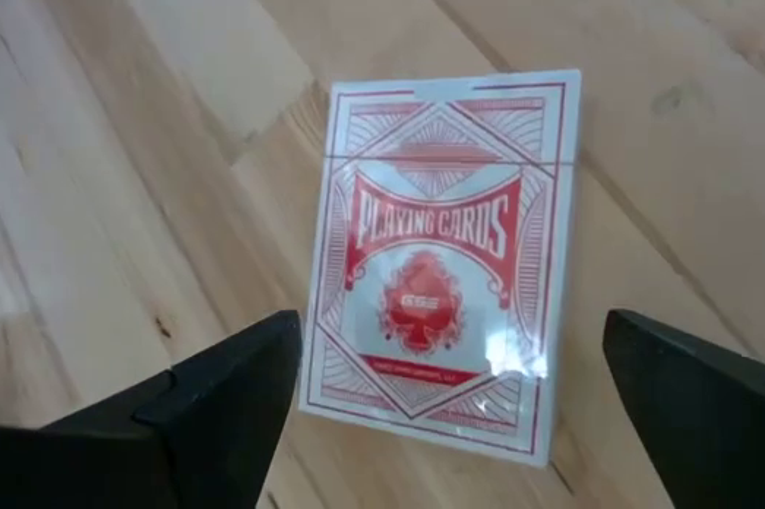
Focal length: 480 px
1. How close are the fingertips to the red-and-white card box at (445, 224), distance-wise?
[A] 53 millimetres
[B] 107 millimetres
[C] 27 millimetres
C
